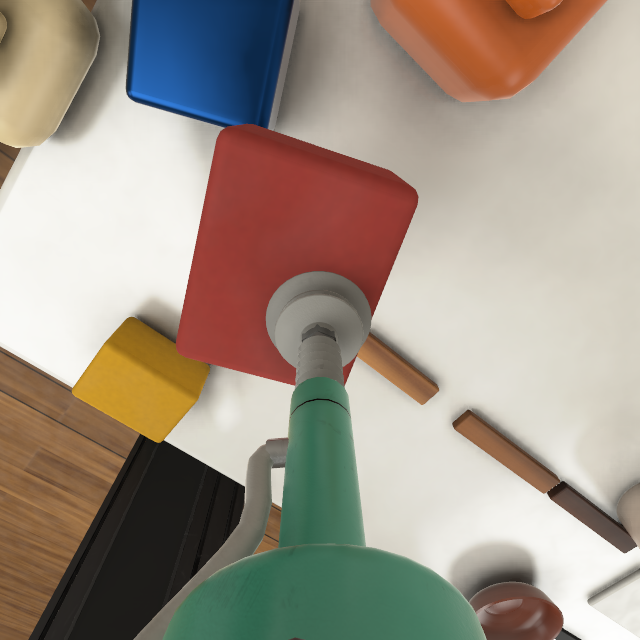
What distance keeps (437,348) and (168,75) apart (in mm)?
277

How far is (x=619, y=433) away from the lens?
41.8 centimetres

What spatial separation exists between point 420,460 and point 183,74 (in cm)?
37.3

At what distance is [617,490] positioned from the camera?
0.45 meters

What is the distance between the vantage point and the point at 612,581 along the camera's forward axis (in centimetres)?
51.2

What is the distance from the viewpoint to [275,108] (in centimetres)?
26.6

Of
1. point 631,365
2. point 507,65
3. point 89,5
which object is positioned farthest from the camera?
point 89,5

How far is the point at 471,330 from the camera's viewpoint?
37.0cm

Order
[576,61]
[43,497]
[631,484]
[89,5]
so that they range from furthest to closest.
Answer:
[43,497]
[89,5]
[631,484]
[576,61]

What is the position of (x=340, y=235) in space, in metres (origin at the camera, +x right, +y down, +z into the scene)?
(0.008, -0.033, 0.172)

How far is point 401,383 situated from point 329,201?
0.803 feet

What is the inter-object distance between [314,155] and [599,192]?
10.37 inches

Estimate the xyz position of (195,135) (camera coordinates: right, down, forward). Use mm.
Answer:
(-86, -127, 303)

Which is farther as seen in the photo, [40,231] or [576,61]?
[40,231]

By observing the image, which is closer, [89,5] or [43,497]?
[89,5]

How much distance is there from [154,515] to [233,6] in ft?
2.64

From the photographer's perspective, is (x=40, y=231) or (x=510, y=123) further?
(x=40, y=231)

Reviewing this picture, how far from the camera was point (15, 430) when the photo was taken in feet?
4.91

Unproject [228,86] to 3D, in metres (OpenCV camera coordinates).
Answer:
(-0.049, -0.126, 0.238)

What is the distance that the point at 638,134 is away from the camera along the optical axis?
30.6 cm

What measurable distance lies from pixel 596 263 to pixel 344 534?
1.141 ft

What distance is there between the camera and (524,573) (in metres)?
0.50

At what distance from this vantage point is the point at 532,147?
1.013 feet
